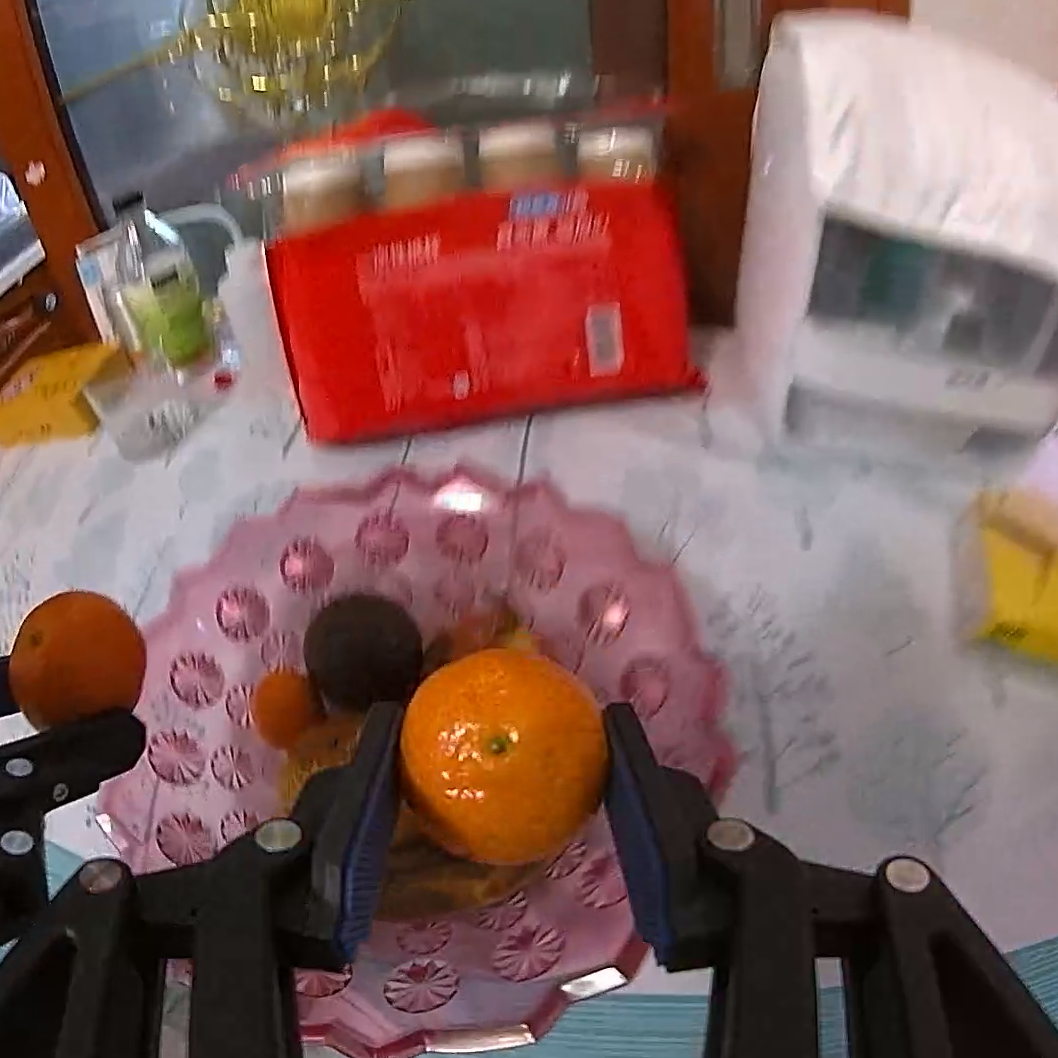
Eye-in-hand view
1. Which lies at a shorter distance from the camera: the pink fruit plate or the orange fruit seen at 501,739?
That would be the orange fruit.
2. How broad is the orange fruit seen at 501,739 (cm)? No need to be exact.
Probably around 4 cm.
